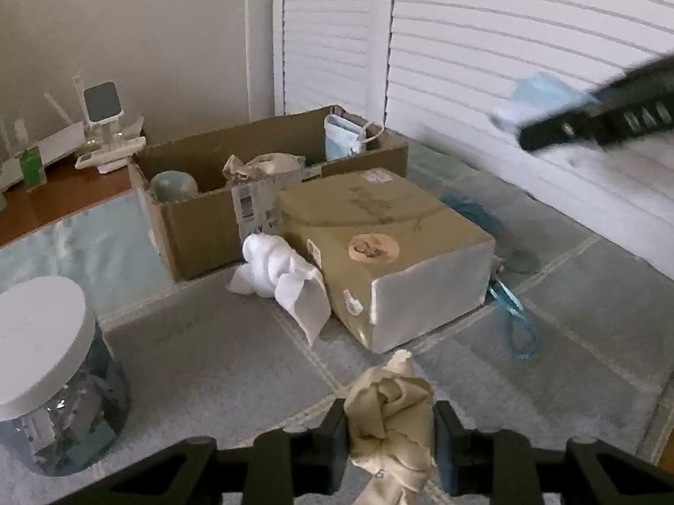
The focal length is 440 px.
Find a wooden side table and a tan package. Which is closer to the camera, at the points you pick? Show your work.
Wooden side table: at (44, 198), depth ≈ 53.6 cm
Tan package: at (387, 251), depth ≈ 24.9 cm
Depths: 24.9 < 53.6
Closer: tan package
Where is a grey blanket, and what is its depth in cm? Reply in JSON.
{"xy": [209, 357], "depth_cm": 26.1}
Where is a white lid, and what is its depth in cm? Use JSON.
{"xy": [37, 375], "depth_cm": 15.3}
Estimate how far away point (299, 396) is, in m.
0.24
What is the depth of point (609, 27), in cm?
31.4
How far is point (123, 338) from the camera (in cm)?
26.5
